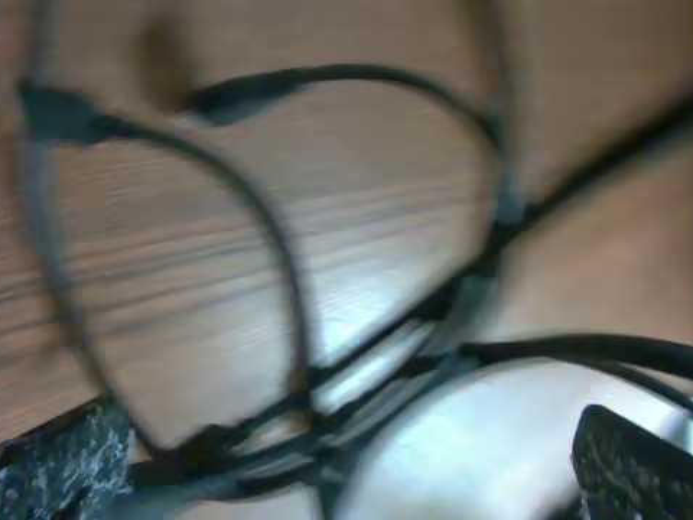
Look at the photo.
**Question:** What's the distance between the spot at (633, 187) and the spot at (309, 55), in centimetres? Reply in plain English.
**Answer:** The vector from the spot at (633, 187) to the spot at (309, 55) has a length of 38.1 centimetres.

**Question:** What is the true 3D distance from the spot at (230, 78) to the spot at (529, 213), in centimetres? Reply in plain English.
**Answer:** The spot at (230, 78) and the spot at (529, 213) are 24.1 centimetres apart.

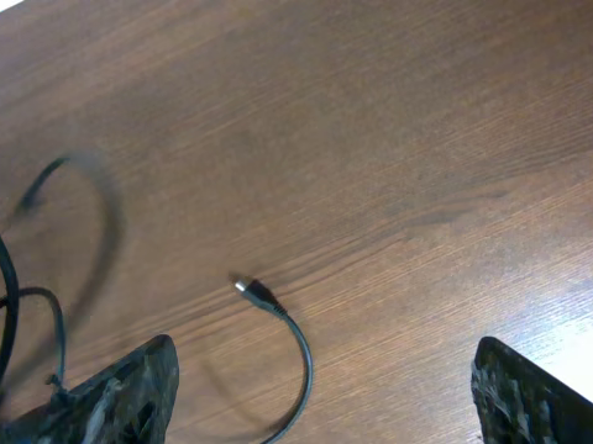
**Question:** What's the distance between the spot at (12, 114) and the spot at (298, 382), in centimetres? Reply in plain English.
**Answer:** The vector from the spot at (12, 114) to the spot at (298, 382) has a length of 41.0 centimetres.

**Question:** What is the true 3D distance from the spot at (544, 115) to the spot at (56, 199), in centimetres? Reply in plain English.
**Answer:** The spot at (544, 115) and the spot at (56, 199) are 48.8 centimetres apart.

